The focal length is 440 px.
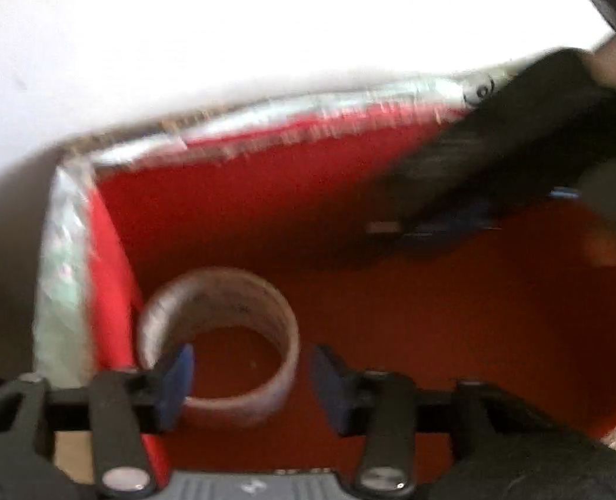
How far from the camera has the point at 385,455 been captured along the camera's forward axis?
0.07 meters

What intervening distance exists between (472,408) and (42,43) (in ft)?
1.39

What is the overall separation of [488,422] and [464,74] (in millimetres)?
524

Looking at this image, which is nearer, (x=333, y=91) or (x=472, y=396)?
(x=472, y=396)

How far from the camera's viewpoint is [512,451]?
2.59 inches

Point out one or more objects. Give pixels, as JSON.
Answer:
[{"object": "red-lined box", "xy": [450, 336]}]

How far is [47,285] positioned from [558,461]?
337mm

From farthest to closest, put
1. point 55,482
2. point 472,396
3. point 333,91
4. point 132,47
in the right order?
1. point 333,91
2. point 132,47
3. point 472,396
4. point 55,482

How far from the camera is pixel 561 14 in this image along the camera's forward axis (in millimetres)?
468

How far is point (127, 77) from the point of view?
0.38 meters

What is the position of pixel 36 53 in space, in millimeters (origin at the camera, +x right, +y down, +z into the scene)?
(-248, -185, 321)

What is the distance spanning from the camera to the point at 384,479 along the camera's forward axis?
6.2cm

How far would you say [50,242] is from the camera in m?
0.32

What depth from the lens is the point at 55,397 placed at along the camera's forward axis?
84 millimetres

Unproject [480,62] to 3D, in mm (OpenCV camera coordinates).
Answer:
(230, -239, 502)

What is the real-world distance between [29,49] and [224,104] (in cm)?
21.2

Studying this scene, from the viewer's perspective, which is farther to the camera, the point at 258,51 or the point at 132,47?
the point at 258,51

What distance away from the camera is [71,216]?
33.4 centimetres
